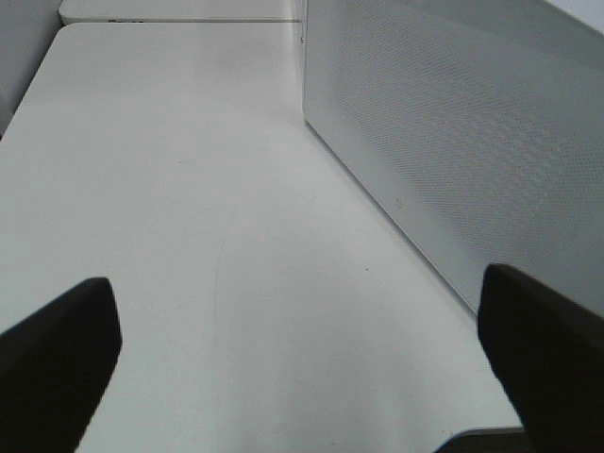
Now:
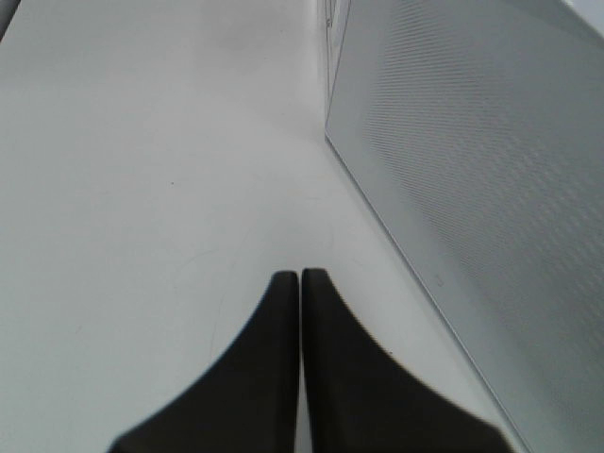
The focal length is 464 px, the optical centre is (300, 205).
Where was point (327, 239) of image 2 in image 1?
[310, 193]
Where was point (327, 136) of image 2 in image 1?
[305, 119]
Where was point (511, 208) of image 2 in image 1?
[432, 109]
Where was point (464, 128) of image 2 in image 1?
[394, 61]
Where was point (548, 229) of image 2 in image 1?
[456, 113]
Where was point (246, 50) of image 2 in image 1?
[237, 67]
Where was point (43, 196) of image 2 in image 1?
[74, 177]
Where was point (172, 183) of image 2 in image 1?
[179, 162]
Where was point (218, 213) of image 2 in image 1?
[218, 180]
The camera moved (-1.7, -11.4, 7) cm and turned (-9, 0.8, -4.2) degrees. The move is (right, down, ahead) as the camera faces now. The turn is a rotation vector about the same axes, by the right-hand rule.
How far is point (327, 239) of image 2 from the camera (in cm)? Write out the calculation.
Match in image 1: (310, 193)
Lens distortion: small
Without the rotation = (310, 193) rotated by (9, -0.8, 4.2) degrees = (307, 120)
Disparity in y = 120 − 239 = -119 px
Pixels from centre = 120 − 205 = -85 px
Depth = (focal length × move down − pixels from centre × move ahead) / disparity = (464 × (-11.4) − (-85) × 7) / (-119) = (-5289.6 − (-595)) / (-119) = -4694.6 / (-119) = 39.5 cm
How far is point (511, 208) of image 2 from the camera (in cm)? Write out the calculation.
Match in image 1: (432, 109)
Lens distortion: small
Without the rotation = (432, 109) rotated by (9, -0.8, 4.2) degrees = (440, 41)
Disparity in y = 41 − 208 = -167 px
Pixels from centre = 41 − 205 = -164 px
Depth = (focal length × move down − pixels from centre × move ahead) / disparity = (464 × (-11.4) − (-164) × 7) / (-167) = (-5289.6 − (-1148)) / (-167) = -4141.6 / (-167) = 24.8 cm
